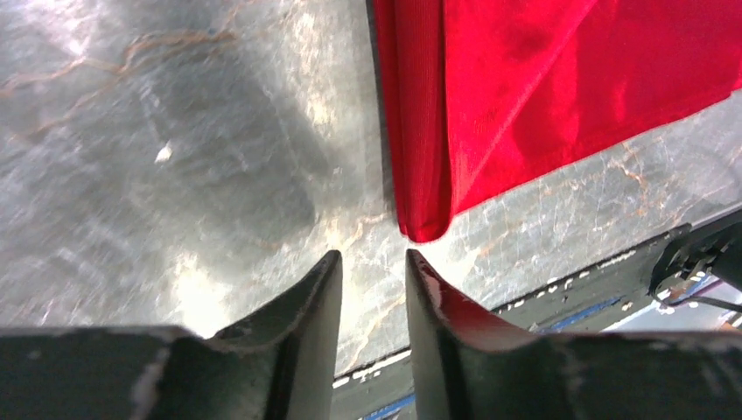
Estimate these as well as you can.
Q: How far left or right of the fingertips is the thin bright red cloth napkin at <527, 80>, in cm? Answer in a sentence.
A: I need to move sideways to line up with the thin bright red cloth napkin at <527, 80>, and the move is 6.3 cm right.
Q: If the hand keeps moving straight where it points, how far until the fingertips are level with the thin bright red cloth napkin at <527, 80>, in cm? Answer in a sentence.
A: Only counting the approach direction, the thin bright red cloth napkin at <527, 80> is forward of the fingertip plane by 5.5 cm.
